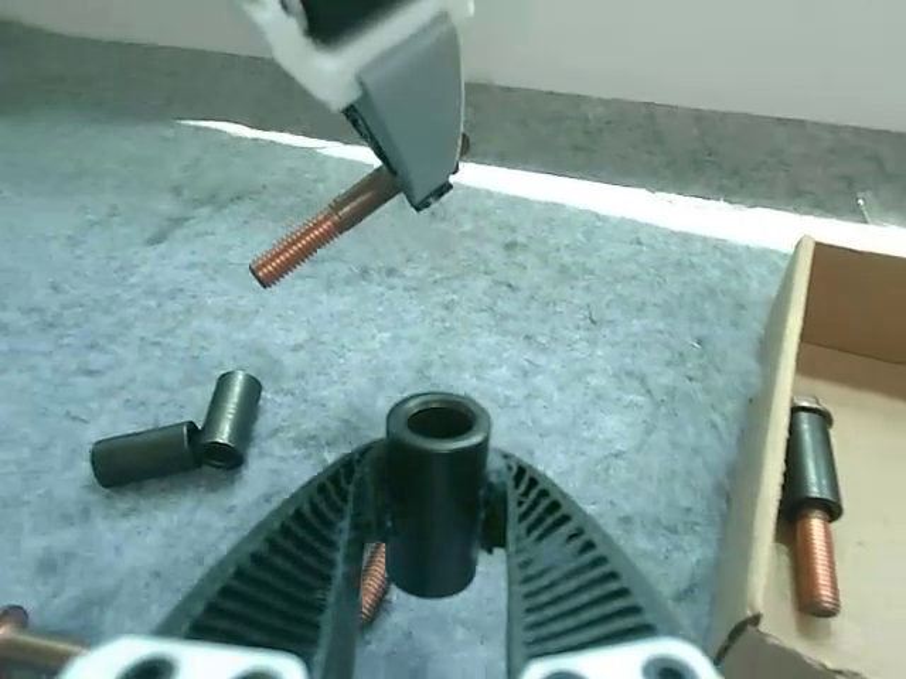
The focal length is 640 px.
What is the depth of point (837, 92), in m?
0.384
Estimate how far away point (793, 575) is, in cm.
19.8
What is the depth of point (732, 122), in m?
0.401
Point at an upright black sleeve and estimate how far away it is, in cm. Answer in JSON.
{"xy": [435, 490], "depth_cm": 11.2}
